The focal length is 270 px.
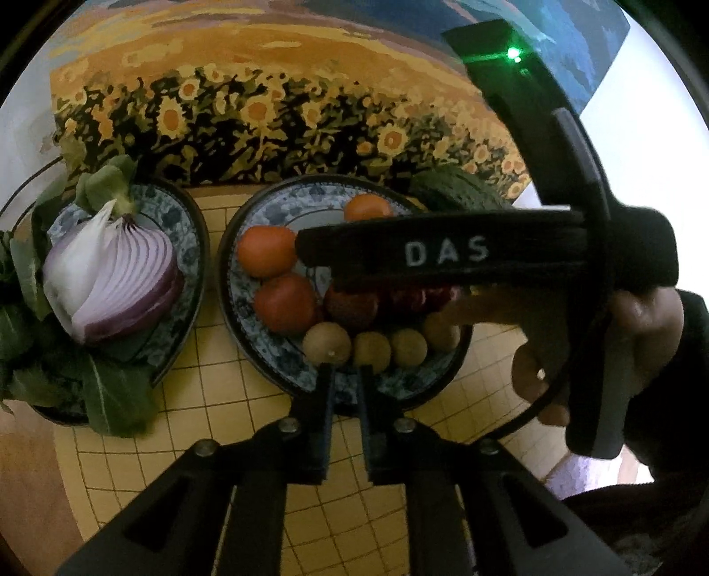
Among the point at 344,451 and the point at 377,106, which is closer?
the point at 344,451

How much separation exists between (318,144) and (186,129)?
10.1 cm

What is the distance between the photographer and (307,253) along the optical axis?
0.419 feet

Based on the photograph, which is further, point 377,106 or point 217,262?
point 377,106

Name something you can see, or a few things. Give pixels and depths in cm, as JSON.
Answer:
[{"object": "sunflower painting", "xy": [266, 111], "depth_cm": 14.8}, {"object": "cut red onion", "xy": [119, 275], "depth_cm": 8.6}, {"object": "blue-patterned fruit plate", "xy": [282, 372], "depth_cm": 12.9}]

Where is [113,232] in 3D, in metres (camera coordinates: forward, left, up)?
(0.094, 0.112, 0.034)

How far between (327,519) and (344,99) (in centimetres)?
26.7

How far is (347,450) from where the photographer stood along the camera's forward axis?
0.136m

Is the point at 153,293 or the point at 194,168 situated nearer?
the point at 153,293

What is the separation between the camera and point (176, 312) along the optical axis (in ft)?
0.415

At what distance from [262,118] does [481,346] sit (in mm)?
239

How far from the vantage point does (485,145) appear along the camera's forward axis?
209 millimetres

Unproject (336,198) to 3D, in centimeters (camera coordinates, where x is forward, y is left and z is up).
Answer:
(20.1, 0.4, 8.0)

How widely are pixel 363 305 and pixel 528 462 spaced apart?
207mm

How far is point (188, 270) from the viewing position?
0.138 meters

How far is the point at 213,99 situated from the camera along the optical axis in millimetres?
126

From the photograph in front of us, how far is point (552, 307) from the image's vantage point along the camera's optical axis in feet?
0.233

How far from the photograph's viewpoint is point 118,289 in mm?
83
